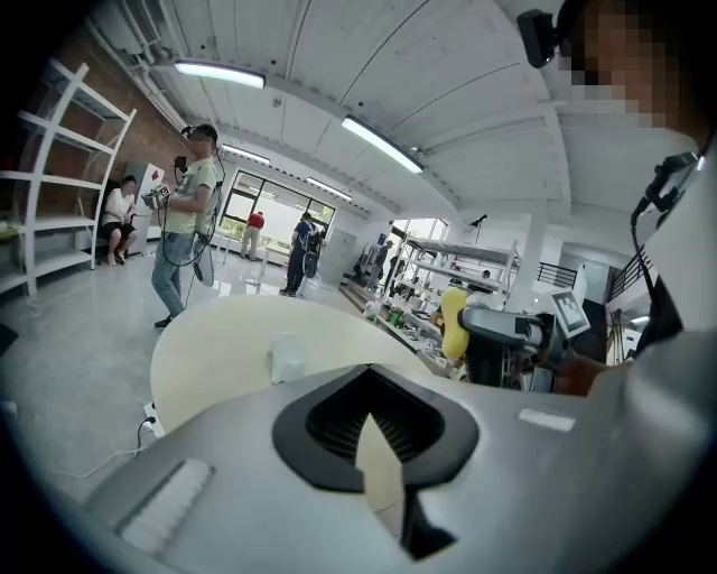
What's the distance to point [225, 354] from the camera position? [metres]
0.367 metres.
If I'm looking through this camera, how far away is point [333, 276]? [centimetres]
576.3 centimetres.
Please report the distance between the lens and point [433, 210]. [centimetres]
377.5 centimetres.
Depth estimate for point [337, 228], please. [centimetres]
583.5 centimetres.
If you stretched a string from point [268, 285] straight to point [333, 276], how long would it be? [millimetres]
2639 millimetres.
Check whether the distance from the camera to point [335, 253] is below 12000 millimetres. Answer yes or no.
Yes.
